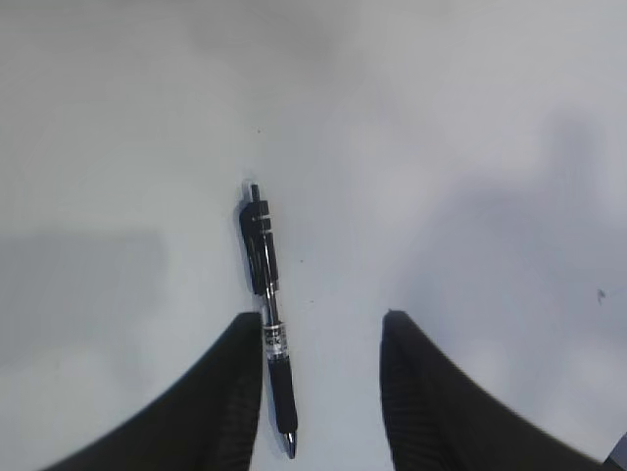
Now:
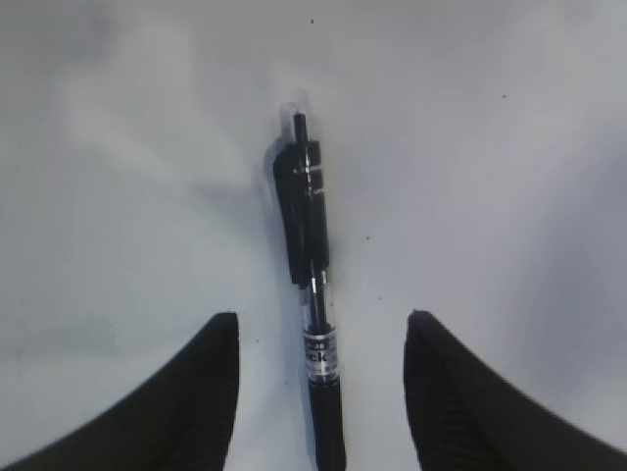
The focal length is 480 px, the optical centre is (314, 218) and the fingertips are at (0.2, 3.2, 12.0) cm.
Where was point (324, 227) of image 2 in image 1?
[273, 254]
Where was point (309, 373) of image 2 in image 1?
[267, 353]
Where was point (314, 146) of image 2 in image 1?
[264, 203]
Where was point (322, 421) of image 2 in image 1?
[279, 387]
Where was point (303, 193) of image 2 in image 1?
[259, 232]
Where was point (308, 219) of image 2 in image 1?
[262, 249]
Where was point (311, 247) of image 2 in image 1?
[265, 267]
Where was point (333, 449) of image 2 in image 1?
[287, 407]
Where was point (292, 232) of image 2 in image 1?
[253, 257]
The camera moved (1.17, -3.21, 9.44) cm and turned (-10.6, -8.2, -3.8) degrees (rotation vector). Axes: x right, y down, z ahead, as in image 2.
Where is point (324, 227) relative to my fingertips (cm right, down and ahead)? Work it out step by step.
In image 1: (273, 254)
Lens distortion: small
With the camera's turn undone = (273, 254) rotated by (10.6, 8.2, 3.8) degrees = (343, 164)
Parallax in y = 164 - 227 = -63 px
Pixels from centre = 164 - 218 = -54 px
Depth = (focal length * move down - pixels from centre * move ahead) / parallax = (480 * (-3.21) - (-54) * 9.44) / (-63) = (-1540.8 - (-509.76)) / (-63) = -1031.04 / (-63) = 16.4 cm
Right of the camera = (x - centre x) * depth / focal length = (324 - 314) * 16.4 / 480 = 0.3 cm
Down from the camera = (y - centre y) * depth / focal length = (227 - 218) * 16.4 / 480 = 0.3 cm
From the fingertips = (right, down, depth) - fingertips = (0.3, 0.3, 16.4) - (0.2, 3.2, 12.0) = (0.1, -2.9, 4.4) cm
Between the fingers? no
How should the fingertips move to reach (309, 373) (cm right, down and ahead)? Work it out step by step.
In image 1: (267, 353)
Lens distortion: small
With the camera's turn undone = (267, 353) rotated by (10.6, 8.2, 3.8) degrees = (331, 259)
Parallax in y = 259 - 373 = -114 px
Pixels from centre = 259 - 218 = 41 px
Depth = (focal length * move down - pixels from centre * move ahead) / parallax = (480 * (-3.21) - 41 * 9.44) / (-114) = (-1540.8 - 387.04) / (-114) = -1927.84 / (-114) = 16.9 cm
Right of the camera = (x - centre x) * depth / focal length = (309 - 314) * 16.9 / 480 = -0.2 cm
Down from the camera = (y - centre y) * depth / focal length = (373 - 218) * 16.9 / 480 = 5.5 cm
From the fingertips = (right, down, depth) - fingertips = (-0.2, 5.5, 16.9) - (0.2, 3.2, 12.0) = (-0.4, 2.3, 4.9) cm
Between the fingers? no
